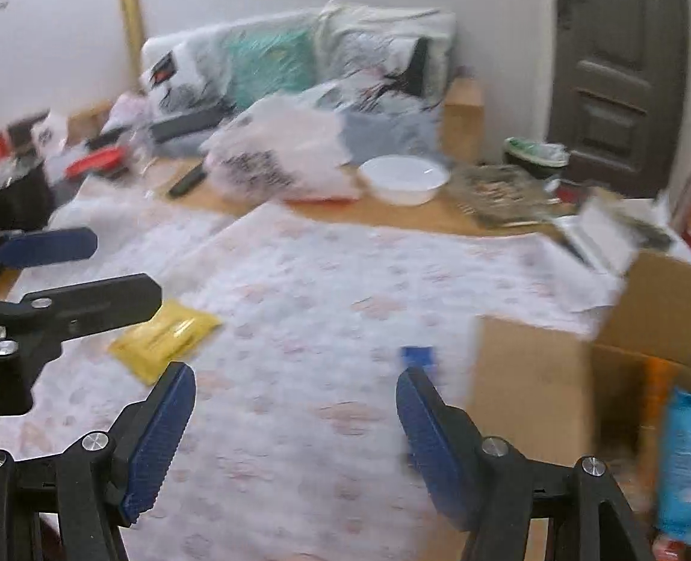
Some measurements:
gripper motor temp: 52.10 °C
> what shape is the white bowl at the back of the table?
It's round.
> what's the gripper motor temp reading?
The gripper motor temp is 52.10 °C.
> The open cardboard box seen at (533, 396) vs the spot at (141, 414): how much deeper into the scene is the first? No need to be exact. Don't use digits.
eight centimetres
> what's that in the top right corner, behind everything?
a dark door
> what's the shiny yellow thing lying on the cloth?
a yellow packet
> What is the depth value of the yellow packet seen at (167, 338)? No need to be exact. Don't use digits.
thirty-two centimetres
